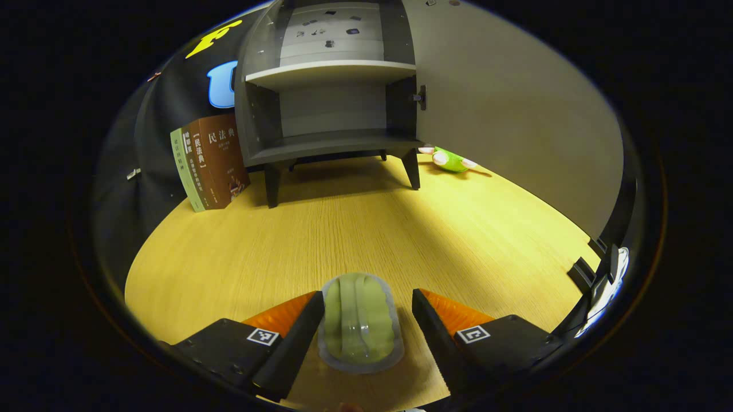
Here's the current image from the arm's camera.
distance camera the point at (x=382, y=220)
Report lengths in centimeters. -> Roughly 32.1 centimeters.
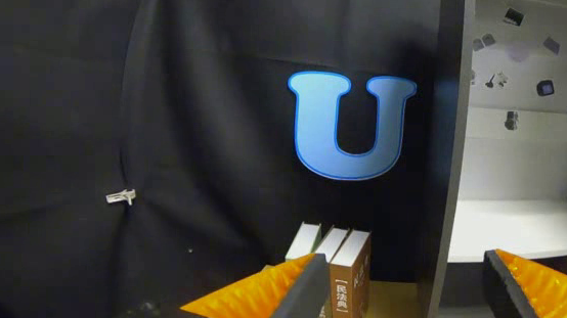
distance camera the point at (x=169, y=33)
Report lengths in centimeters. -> Roughly 83.7 centimeters.
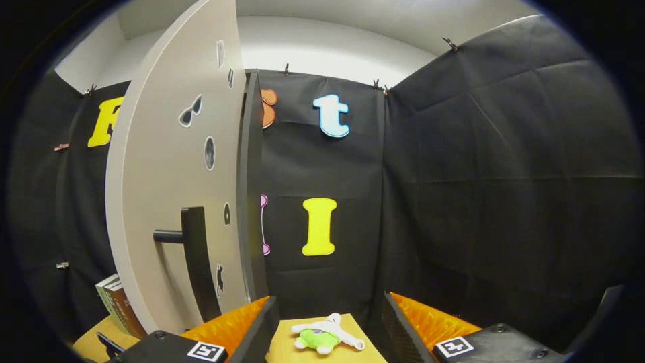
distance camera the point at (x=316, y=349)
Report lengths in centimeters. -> Roughly 50.3 centimeters.
